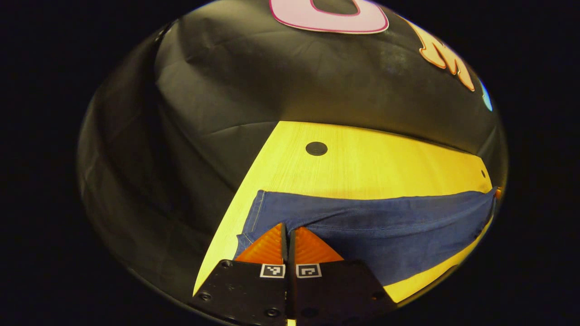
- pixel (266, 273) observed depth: 2.1 inches.
